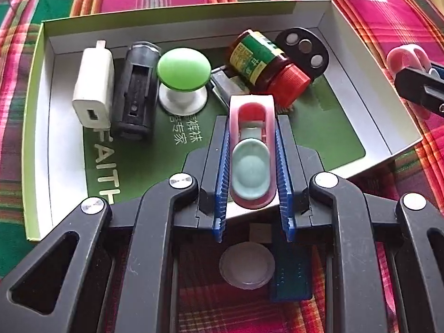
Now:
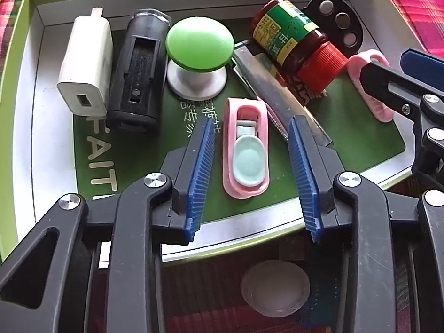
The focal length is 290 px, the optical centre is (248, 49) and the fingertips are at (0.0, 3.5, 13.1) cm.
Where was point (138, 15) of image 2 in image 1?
[134, 46]
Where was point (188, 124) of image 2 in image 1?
[176, 134]
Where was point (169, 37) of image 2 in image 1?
[159, 64]
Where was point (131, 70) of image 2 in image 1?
[130, 90]
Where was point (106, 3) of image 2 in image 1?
[108, 36]
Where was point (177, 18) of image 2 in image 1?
[166, 49]
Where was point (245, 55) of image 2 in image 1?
[222, 78]
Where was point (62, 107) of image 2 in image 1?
[74, 120]
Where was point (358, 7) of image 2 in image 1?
[325, 32]
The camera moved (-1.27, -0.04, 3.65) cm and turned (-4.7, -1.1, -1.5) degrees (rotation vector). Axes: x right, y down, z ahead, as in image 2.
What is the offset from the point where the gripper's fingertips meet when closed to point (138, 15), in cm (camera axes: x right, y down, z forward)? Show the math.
Match in image 1: (134, 46)
Lens distortion: small
With the camera's turn undone = (134, 46) rotated by (4.7, 1.1, 1.5) degrees = (140, 19)
Parallax in y = 19 - 15 = 4 px, too small to triangulate
Depth by eye ≈ 15.2 cm
Right of the camera ≈ -6.1 cm
Down from the camera ≈ -1.9 cm
From the fingertips = (right, down, depth) - fingertips = (-6.1, -1.9, 15.2) - (0.0, 3.5, 13.1) = (-6.1, -5.4, 2.1) cm
Between the fingers? no
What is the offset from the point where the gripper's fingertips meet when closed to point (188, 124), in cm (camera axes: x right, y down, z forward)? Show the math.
Match in image 1: (176, 134)
Lens distortion: too large to triangulate
Depth by eye ≈ 14.4 cm
Right of the camera ≈ -3.1 cm
Down from the camera ≈ 3.9 cm
From the fingertips = (right, down, depth) - fingertips = (-3.1, 3.9, 14.4) - (0.0, 3.5, 13.1) = (-3.1, 0.4, 1.3) cm
Between the fingers? maybe
